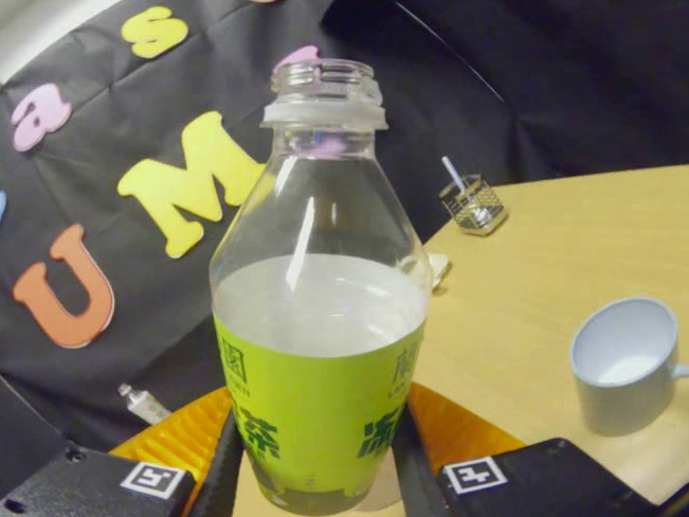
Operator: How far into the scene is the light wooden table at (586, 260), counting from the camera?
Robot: 36.1 cm
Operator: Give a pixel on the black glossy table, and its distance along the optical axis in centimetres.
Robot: Not in view
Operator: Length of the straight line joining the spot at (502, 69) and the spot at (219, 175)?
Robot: 90.7 cm
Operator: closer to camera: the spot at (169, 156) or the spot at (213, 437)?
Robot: The spot at (213, 437)
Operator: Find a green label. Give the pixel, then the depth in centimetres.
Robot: (319, 406), 8.5 cm
